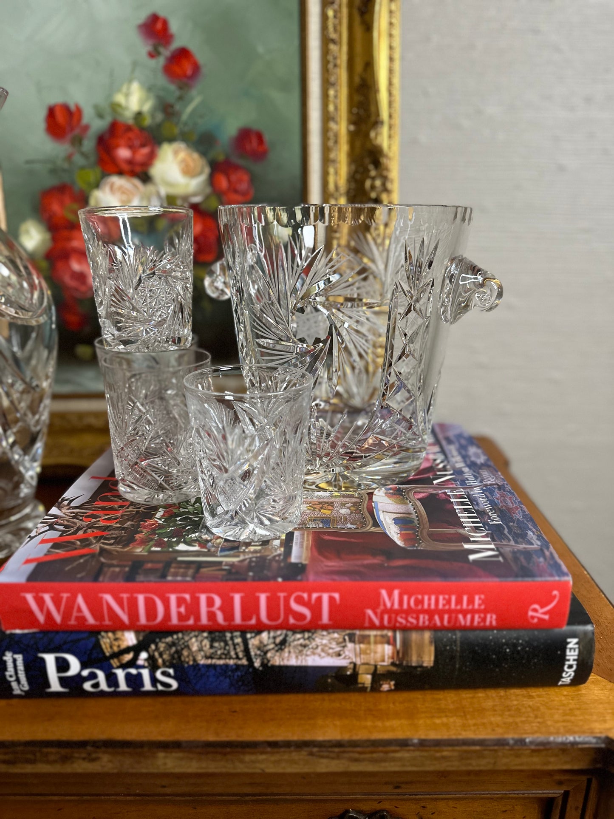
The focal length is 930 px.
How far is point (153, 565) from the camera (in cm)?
54.4
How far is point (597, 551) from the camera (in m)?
0.900
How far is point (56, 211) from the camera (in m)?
0.757
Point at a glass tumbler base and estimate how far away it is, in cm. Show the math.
Pixel: (154, 495)
Edge pixels: (120, 493), (197, 496)
Span in pixels = √((197 − 120)² + (496 − 493)²) = 77 px
True span ≈ 5.2 cm
Distance from the camera = focal length × true span ÷ span in pixels = 930 × 5.2 ÷ 77 = 62.8 cm
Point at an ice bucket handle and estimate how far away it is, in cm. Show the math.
Pixel: (468, 290)
Edge pixels: (439, 307), (491, 276)
Span in pixels = √((491 − 439)² + (307 − 276)²) = 61 px
True span ≈ 3.8 cm
Distance from the camera = focal length × true span ÷ span in pixels = 930 × 3.8 ÷ 61 = 57.9 cm
